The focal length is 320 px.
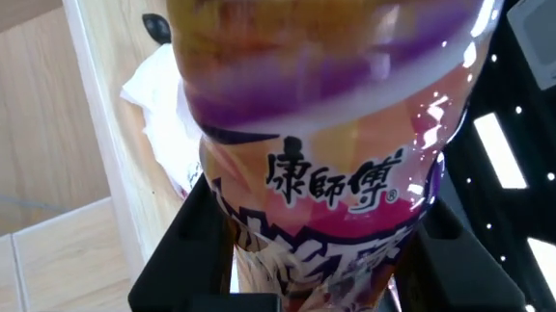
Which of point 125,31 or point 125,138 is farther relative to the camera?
point 125,31

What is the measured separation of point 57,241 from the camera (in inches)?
12.95

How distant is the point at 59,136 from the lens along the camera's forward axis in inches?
40.40

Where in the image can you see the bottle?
(334,129)

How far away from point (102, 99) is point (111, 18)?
0.609 feet

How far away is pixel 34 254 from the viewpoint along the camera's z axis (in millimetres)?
333

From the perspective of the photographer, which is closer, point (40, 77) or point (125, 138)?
point (125, 138)

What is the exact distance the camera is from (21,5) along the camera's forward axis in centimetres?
97.2

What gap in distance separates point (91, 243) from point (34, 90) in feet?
3.431

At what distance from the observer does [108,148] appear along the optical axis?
0.367m

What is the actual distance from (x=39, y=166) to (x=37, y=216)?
16.1cm

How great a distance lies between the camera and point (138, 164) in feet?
1.343

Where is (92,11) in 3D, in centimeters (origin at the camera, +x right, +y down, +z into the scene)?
(-26.6, -20.8, 45.1)

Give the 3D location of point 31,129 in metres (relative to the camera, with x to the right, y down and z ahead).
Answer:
(-0.823, -0.089, 1.055)

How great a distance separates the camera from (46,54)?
1.098m

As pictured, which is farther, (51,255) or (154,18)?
(154,18)

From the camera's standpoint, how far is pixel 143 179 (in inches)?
16.04

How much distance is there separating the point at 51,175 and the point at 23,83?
366mm
